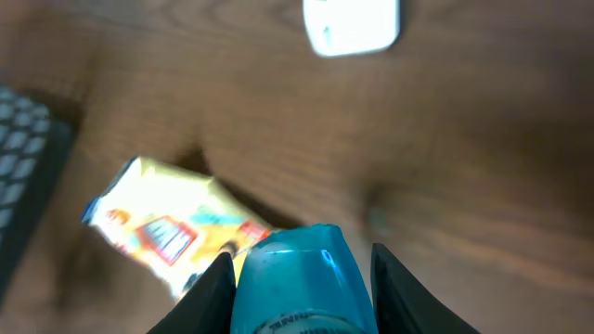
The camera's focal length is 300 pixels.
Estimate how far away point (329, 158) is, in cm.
31.7
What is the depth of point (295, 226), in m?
0.311
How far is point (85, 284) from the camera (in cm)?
38.2
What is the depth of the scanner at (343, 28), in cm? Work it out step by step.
Real span ≈ 9.3 cm
Edge pixels: (305, 28), (401, 28)
Apparent span = 401 - 305 = 96 px
Distance = focal length * real span / apparent span = 300 * 9.3 / 96 = 29.1 cm
